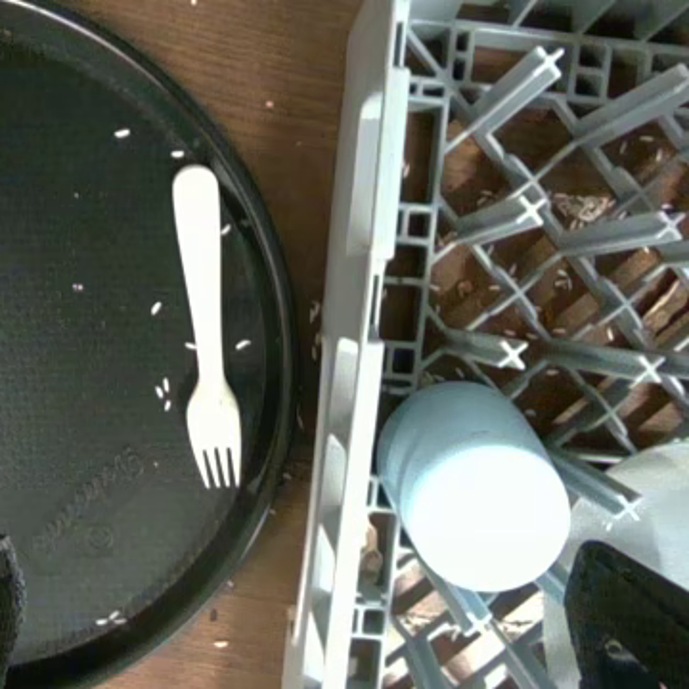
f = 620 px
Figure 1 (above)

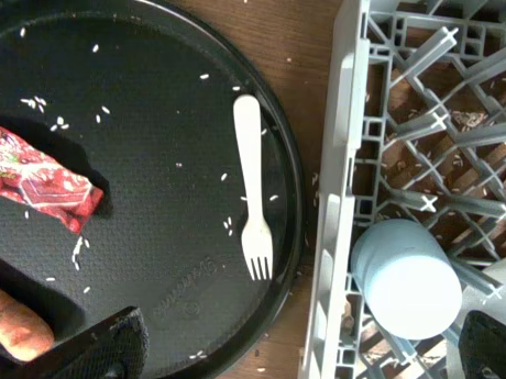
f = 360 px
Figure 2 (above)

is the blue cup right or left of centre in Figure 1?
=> Right.
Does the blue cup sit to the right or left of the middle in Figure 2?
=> Right.
